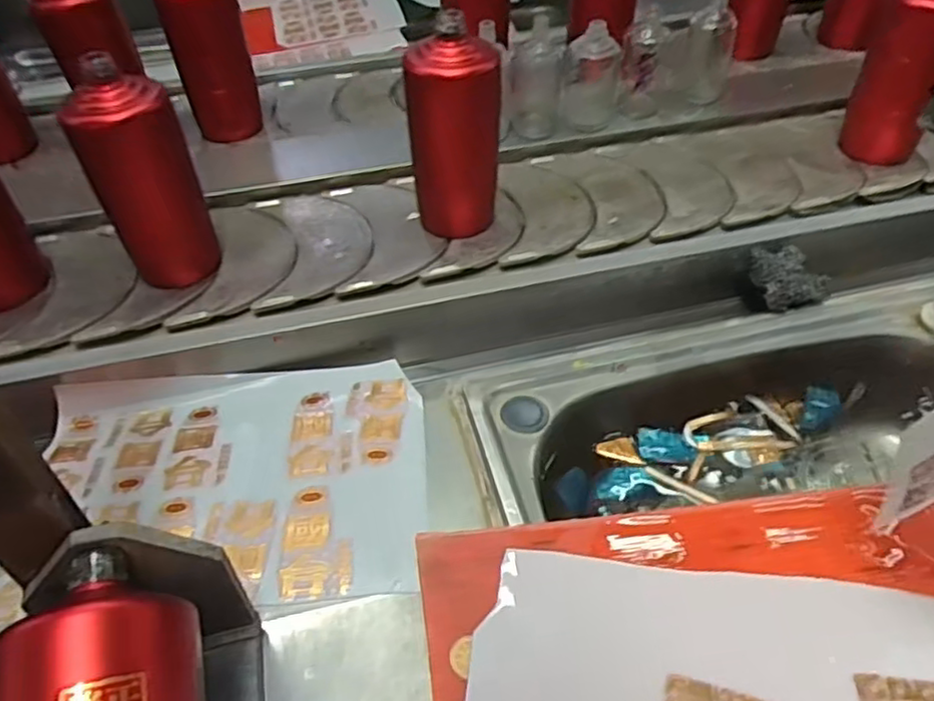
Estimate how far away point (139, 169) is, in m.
0.544
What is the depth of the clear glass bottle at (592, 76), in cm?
76.9
